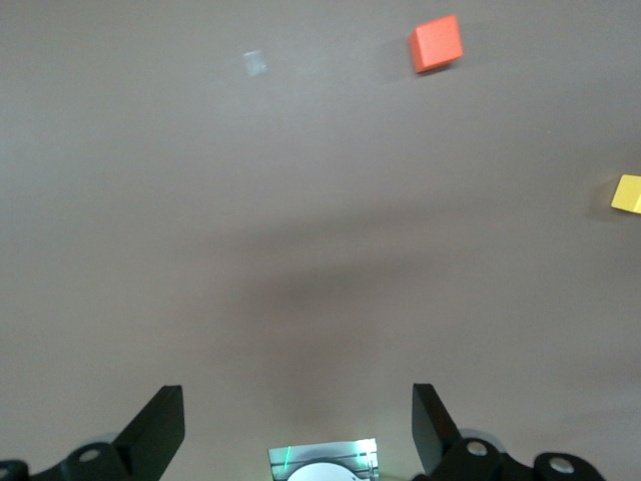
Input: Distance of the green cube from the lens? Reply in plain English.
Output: I don't see a green cube.
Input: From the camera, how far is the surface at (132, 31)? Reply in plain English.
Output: Estimated at 0.510 meters.
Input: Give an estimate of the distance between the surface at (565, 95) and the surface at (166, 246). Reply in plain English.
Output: About 0.609 meters, straight-line.
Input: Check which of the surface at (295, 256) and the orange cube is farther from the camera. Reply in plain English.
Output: The more distant is the surface at (295, 256).
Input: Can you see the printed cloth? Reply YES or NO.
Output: NO
